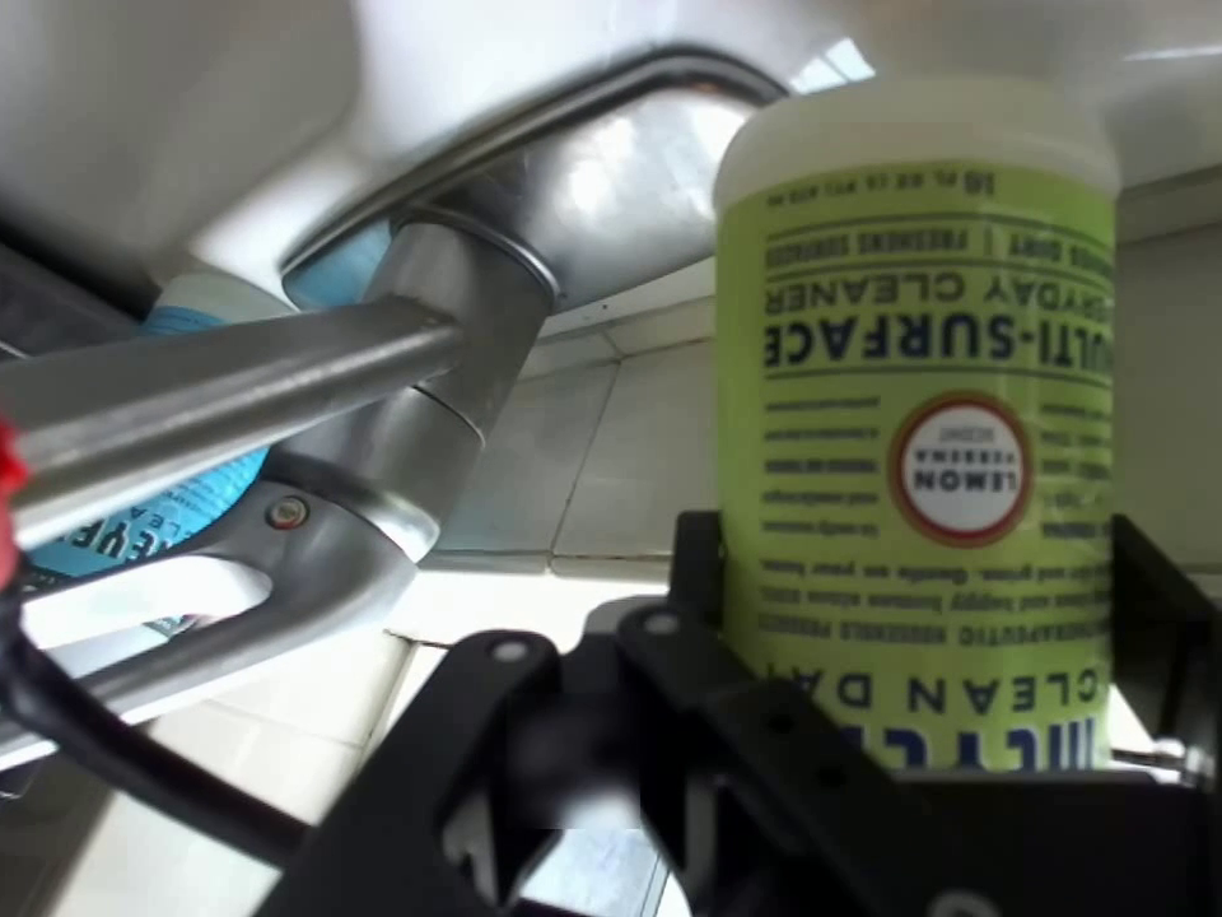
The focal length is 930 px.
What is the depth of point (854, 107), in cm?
13.2
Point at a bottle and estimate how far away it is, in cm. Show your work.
Position in the image: (913, 195)
Edges: (718, 419), (1110, 425)
Size in the image = √((1110 − 718)² + (425 − 419)²) = 392 px
Physical size ≈ 5.9 cm
Depth = focal length × physical size ÷ size in the image = 930 × 5.9 ÷ 392 = 14.0 cm
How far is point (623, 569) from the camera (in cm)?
27.6
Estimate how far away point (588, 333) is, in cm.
32.4
